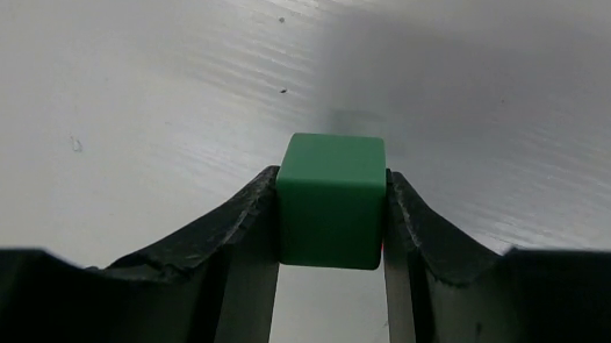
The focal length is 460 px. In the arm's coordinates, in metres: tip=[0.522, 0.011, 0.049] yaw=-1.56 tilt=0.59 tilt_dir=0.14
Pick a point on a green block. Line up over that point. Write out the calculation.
Green block: at (331, 180)
Spot straight below the gripper: (332, 178)
Offset right in the picture ≈ 0.003 m
Offset up in the picture ≈ 0.009 m
Picture right, in the arm's axes = (cos(yaw), sin(yaw)) = (cos(-1.56), sin(-1.56)) = (0.011, -1.000)
Picture up, in the arm's axes = (-sin(yaw), cos(yaw)) = (1.000, 0.011)
Move = offset right * picture right + offset up * picture up = 0.003 * (0.011, -1.000) + 0.009 * (1.000, 0.011) = (0.009, -0.003) m
Goal = tip + move = (0.522, 0.011) + (0.009, -0.003) = (0.531, 0.008) m
Distance to move = sqrt(0.009^2 + (-0.003)^2) = 0.009 m
Lined up before the move (within 0.02 m)? 0.009 < 0.02, so yes
